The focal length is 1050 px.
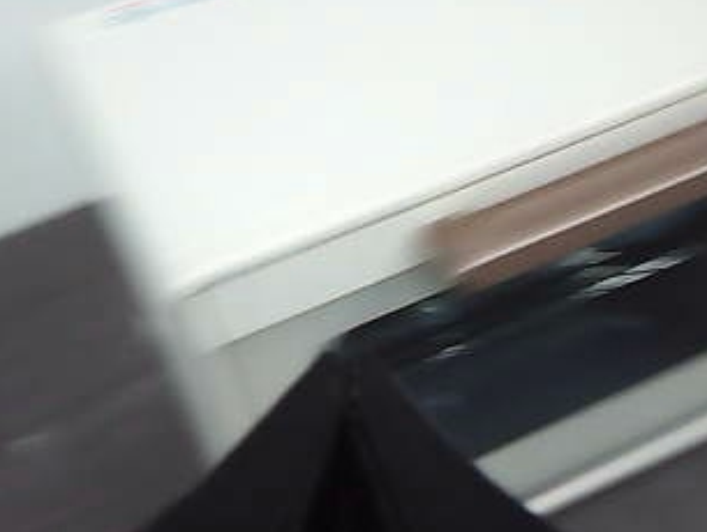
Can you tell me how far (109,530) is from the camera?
0.501 meters

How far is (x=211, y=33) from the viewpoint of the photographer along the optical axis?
0.429 m

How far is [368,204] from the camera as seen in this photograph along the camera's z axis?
326mm

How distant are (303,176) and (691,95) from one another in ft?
0.430

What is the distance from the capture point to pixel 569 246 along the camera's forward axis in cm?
32.3

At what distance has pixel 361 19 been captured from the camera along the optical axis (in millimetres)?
417

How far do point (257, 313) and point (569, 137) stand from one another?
11.4 centimetres

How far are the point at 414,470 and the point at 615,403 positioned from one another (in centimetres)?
34.8

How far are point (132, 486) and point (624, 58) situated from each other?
1.018 ft

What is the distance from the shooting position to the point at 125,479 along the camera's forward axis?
1.710 feet

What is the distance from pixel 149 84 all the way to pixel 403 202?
0.135 metres

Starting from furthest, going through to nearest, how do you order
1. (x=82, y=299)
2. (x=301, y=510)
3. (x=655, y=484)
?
(x=82, y=299) → (x=655, y=484) → (x=301, y=510)

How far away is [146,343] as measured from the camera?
59.1 cm

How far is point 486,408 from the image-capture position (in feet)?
1.311

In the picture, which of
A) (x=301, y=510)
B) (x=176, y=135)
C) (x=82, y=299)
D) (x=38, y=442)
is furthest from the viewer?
(x=82, y=299)

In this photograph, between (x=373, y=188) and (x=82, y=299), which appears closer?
(x=373, y=188)

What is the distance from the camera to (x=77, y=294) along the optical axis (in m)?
0.629

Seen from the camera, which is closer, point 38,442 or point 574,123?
point 574,123

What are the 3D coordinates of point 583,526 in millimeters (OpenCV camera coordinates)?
(99, 112, 467)

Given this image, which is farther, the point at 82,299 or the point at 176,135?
the point at 82,299

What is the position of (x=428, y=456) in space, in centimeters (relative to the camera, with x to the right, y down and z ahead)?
(0.7, 1.8, 10.2)

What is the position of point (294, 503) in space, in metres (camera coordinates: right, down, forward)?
(-0.005, 0.021, 0.094)

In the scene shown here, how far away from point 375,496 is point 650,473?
0.411 metres
